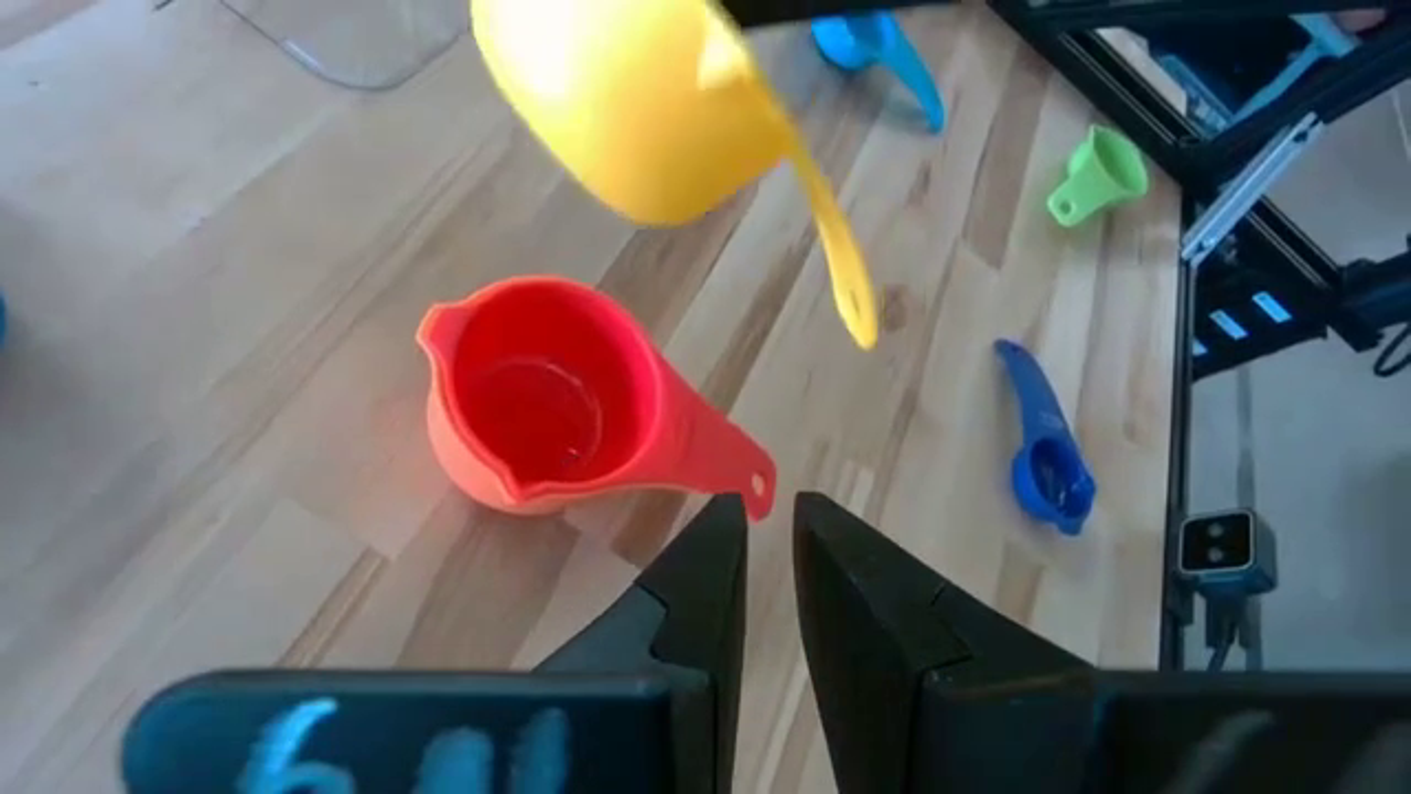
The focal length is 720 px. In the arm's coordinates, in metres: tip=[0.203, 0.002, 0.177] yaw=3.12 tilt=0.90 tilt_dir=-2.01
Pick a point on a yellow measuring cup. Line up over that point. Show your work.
Yellow measuring cup: at (629, 78)
Spot straight below the gripper: (504, 656)
Error right in the picture ≈ -0.029 m (as if seen from straight overhead; perspective puts the point's pixel right of the landing spot)
Error up in the picture ≈ 0.078 m
Picture right, in the arm's axes = (cos(yaw), sin(yaw)) = (cos(3.12), sin(3.12)) = (-1.000, 0.022)
Picture up, in the arm's axes = (-sin(yaw), cos(yaw)) = (-0.022, -1.000)
Move = error right × picture right + error up × picture up = -0.029 × (-1.000, 0.022) + 0.078 × (-0.022, -1.000) = (0.027, -0.079) m
Goal = tip + move = (0.203, 0.002) + (0.027, -0.079) = (0.230, -0.077) m
Length of the move = √(0.027² + (-0.079)²) = 0.083 m
Lined up before moving (within 0.02 m)? 0.083 ≥ 0.02, so no
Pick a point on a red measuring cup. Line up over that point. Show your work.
Red measuring cup: at (569, 420)
Spot straight below the gripper: (504, 656)
Error right in the picture ≈ 0.014 m
Error up in the picture ≈ 0.094 m
Picture right, in the arm's axes = (cos(yaw), sin(yaw)) = (cos(3.12), sin(3.12)) = (-1.000, 0.022)
Picture up, in the arm's axes = (-sin(yaw), cos(yaw)) = (-0.022, -1.000)
Move = error right × picture right + error up × picture up = 0.014 × (-1.000, 0.022) + 0.094 × (-0.022, -1.000) = (-0.016, -0.094) m
Goal = tip + move = (0.203, 0.002) + (-0.016, -0.094) = (0.187, -0.092) m
Length of the move = √((-0.016)² + (-0.094)²) = 0.095 m
Lined up before moving (within 0.02 m)? 0.095 ≥ 0.02, so no
